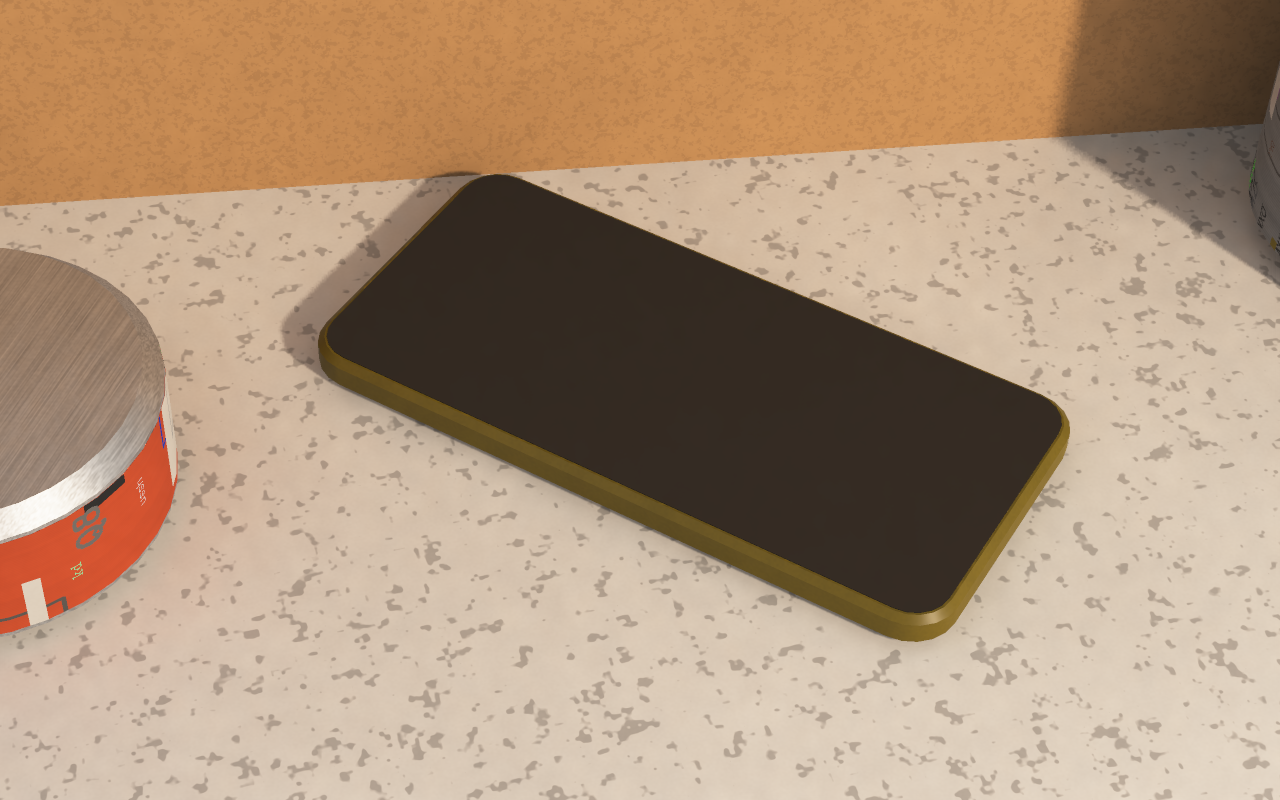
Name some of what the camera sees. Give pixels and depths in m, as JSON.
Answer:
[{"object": "phone", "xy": [702, 402], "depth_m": 0.541}]

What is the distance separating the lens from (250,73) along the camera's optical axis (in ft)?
1.879

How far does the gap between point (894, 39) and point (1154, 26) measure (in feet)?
0.205

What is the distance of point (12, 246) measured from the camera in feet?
1.905

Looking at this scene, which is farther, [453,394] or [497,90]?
[497,90]

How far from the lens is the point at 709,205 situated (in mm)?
598

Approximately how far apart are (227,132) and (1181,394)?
22.3 cm

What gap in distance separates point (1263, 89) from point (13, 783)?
0.337 metres

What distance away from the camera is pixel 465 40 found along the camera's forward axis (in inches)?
22.62

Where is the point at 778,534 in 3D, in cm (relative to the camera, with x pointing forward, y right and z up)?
(51.5, 2.8, -2.7)

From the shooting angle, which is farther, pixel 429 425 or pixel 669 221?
pixel 669 221

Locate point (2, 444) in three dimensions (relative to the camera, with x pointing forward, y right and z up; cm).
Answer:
(48.9, -12.3, -0.9)

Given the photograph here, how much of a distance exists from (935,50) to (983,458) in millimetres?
113

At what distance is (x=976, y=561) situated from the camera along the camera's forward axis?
51.2 cm

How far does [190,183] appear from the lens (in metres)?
0.593

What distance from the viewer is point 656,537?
0.525 m

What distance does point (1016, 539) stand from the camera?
0.527 m

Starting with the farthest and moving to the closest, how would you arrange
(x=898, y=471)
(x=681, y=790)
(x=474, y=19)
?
(x=474, y=19) > (x=898, y=471) > (x=681, y=790)
